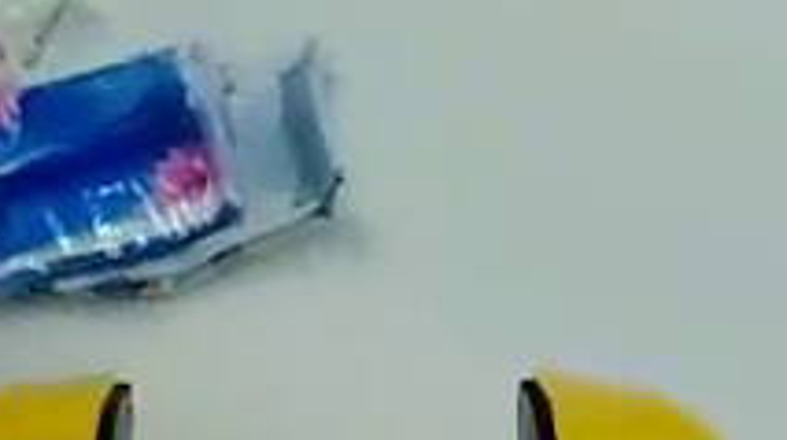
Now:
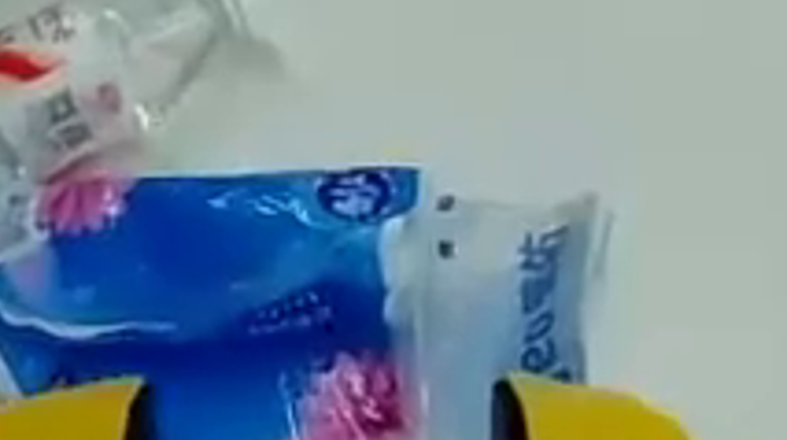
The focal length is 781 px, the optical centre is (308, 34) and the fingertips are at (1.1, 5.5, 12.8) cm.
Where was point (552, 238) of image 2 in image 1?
[294, 69]
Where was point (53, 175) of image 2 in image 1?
out of view
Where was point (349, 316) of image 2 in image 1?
[171, 115]
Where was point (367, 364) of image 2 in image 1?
[189, 154]
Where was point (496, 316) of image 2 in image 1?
[270, 115]
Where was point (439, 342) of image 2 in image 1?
[233, 136]
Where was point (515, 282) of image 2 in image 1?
[277, 94]
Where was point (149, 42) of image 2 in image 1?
[17, 14]
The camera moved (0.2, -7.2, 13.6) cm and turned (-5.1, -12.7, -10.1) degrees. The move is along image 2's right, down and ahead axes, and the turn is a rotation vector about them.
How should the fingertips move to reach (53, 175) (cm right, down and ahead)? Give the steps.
In image 1: out of view, so can't triangulate
Depth ≈ 28.0 cm
Right of the camera ≈ -9.6 cm
Down from the camera ≈ 5.3 cm
Offset = (right, down, depth) - fingertips = (-9.6, 5.3, 28.0) - (1.1, 5.5, 12.8) = (-10.7, -0.2, 15.2) cm
Would closing now pinch that exact spot? no
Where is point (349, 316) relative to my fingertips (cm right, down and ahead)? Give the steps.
In image 1: (171, 115)
Lens distortion: small
With the camera's turn undone = (171, 115) rotated by (5.1, 12.7, 10.1) degrees = (339, 35)
Disparity in y = 35 - 316 = -281 px
Pixels from centre = 35 - 34 = 1 px
Depth = (focal length × move down - pixels from centre × move ahead) / disparity = (781 × (-7.2) - 1 × 13.6) / (-281) = (-5623.2 - 13.6) / (-281) = -5636.8 / (-281) = 20.1 cm
Right of the camera ≈ 1.1 cm
Down from the camera ≈ 7.6 cm
Offset = (right, down, depth) - fingertips = (1.1, 7.6, 20.1) - (1.1, 5.5, 12.8) = (0.0, 2.1, 7.3) cm
Would closing now pinch that exact spot? no
